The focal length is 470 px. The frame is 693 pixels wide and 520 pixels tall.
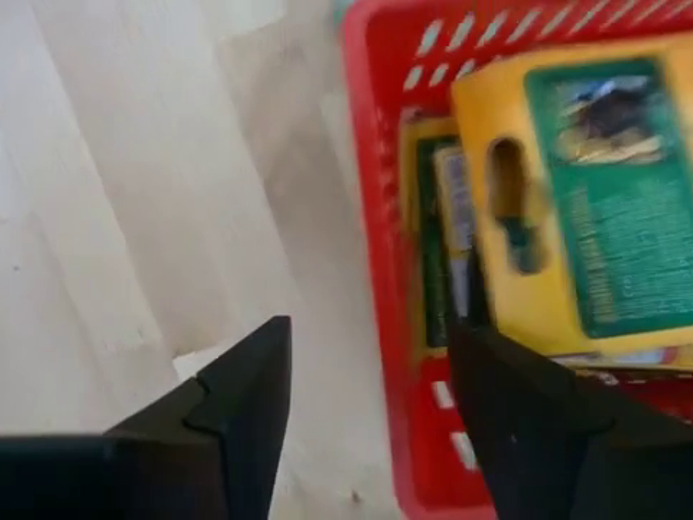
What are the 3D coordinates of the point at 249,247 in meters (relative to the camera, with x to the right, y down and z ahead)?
(-0.060, -0.008, 0.285)

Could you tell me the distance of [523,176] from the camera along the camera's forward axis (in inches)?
5.70

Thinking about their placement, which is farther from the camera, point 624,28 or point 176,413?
point 624,28

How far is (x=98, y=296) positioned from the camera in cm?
28.8

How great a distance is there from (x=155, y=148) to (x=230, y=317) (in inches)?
4.39

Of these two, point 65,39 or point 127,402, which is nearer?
point 65,39

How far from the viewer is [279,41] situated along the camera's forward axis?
26.6 cm

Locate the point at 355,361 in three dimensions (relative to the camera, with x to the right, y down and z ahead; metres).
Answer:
(0.006, 0.064, 0.298)

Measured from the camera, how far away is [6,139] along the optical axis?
27.1 centimetres

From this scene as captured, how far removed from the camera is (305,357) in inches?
11.68

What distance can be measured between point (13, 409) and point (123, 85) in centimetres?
22.1

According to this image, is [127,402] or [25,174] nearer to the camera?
[25,174]

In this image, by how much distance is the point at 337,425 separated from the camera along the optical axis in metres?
0.305

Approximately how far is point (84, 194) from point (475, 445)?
0.892 ft

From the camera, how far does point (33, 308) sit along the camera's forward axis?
0.946ft

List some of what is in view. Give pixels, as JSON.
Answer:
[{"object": "red basket", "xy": [376, 172]}]

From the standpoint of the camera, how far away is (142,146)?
0.897 feet
